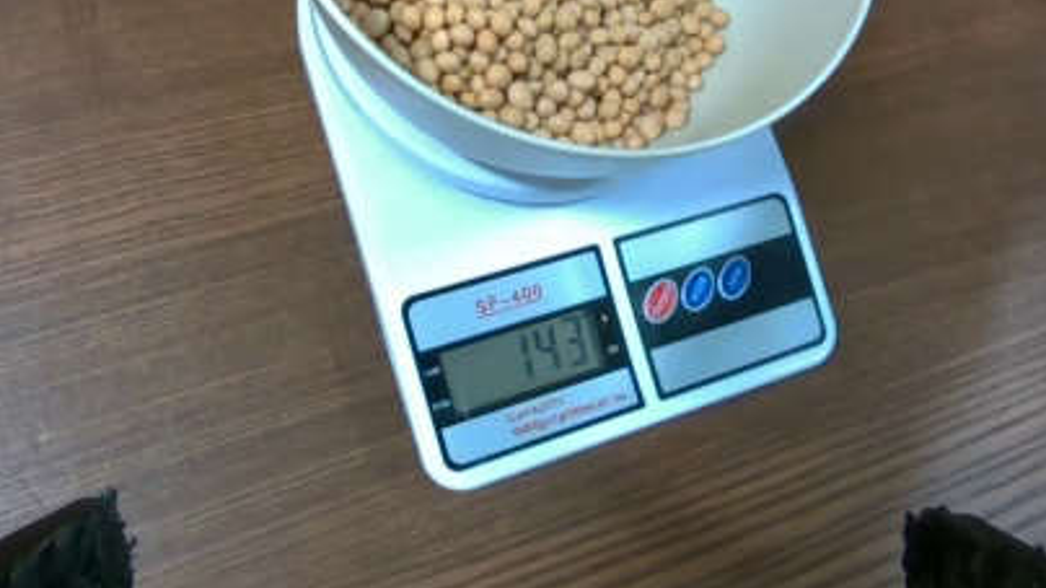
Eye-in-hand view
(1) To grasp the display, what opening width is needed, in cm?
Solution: 2.0
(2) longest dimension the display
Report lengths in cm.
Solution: 5.0
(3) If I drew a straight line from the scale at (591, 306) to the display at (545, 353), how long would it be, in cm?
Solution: 2.2
